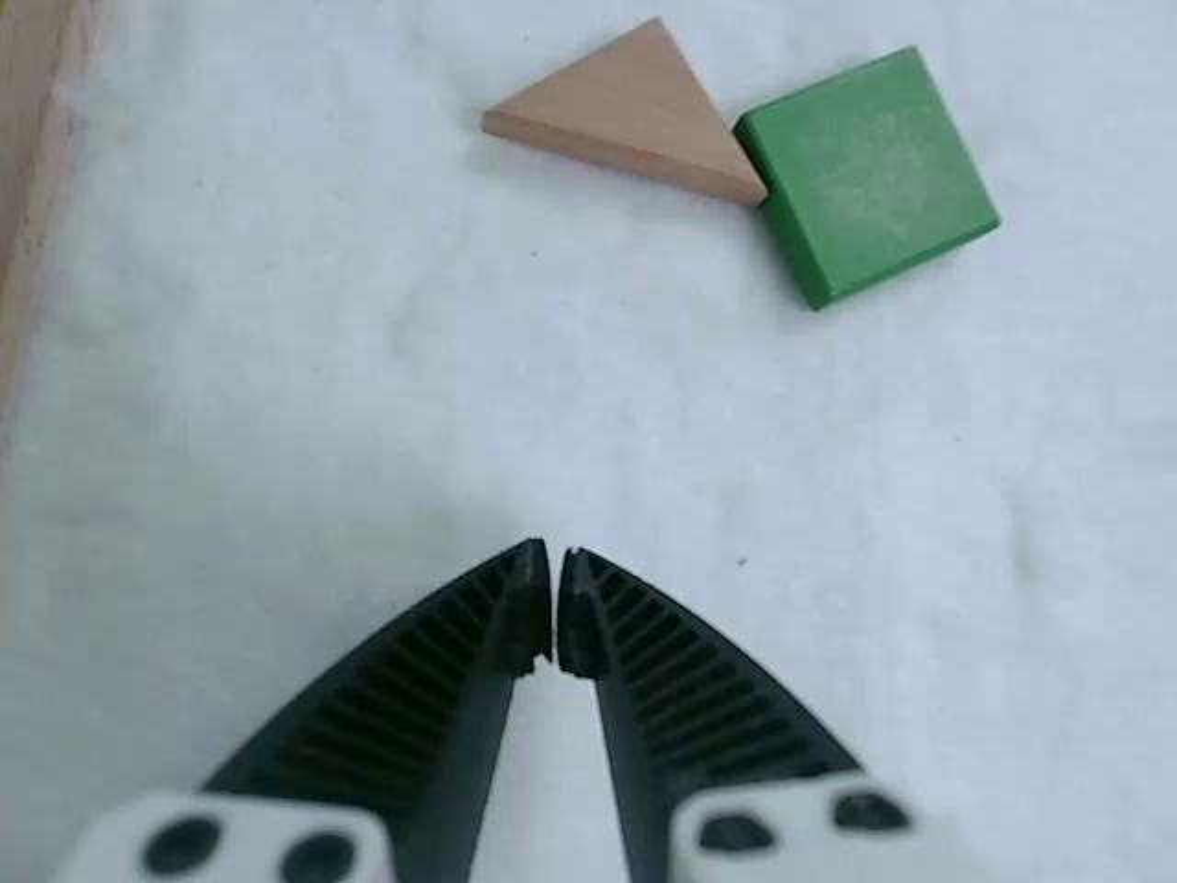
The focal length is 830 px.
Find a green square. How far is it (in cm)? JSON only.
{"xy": [859, 155], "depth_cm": 14.0}
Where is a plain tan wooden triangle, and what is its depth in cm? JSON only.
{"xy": [628, 109], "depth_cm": 13.5}
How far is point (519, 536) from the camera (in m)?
0.14
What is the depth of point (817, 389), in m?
0.14
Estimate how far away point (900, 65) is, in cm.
14.2
